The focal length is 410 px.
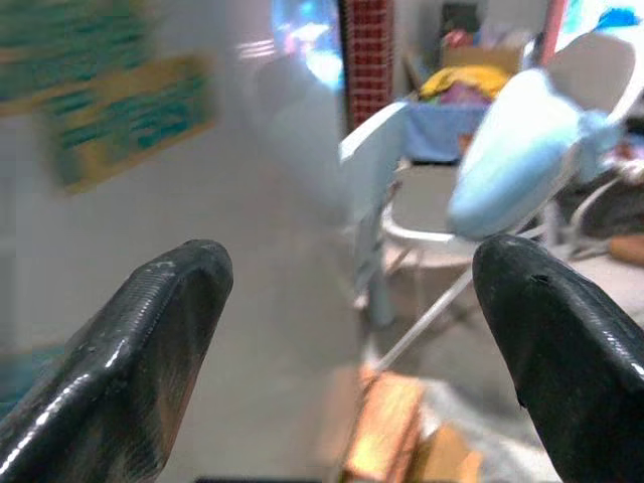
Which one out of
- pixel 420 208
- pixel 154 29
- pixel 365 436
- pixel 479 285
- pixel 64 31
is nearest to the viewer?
pixel 479 285

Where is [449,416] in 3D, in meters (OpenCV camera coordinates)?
(0.283, 0.397, 0.921)

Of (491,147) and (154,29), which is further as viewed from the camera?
(491,147)

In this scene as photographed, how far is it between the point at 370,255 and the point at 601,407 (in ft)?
2.991

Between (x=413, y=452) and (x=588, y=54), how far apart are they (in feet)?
2.834

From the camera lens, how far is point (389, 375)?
0.821 metres

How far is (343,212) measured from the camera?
1.872 ft

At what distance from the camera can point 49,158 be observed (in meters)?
0.195

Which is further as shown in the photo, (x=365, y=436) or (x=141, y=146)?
(x=365, y=436)

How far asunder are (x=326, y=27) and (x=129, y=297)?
1.502ft

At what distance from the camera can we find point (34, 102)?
0.187 meters

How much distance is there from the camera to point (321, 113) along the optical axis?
0.472 meters

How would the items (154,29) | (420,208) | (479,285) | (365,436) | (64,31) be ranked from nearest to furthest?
1. (479,285)
2. (64,31)
3. (154,29)
4. (365,436)
5. (420,208)

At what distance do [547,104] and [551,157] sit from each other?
5.11 inches

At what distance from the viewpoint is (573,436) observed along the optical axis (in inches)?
2.62

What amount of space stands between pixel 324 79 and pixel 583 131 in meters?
0.469

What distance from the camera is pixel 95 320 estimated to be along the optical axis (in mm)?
65

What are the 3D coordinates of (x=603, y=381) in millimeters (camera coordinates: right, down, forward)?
(42, 21, 60)

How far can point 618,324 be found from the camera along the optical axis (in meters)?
0.062

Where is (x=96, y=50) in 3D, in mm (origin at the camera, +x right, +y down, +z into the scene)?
(-118, -98, 210)

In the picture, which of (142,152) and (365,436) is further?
(365,436)

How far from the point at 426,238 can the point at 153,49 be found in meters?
0.682

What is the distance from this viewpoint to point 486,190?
74.7 cm
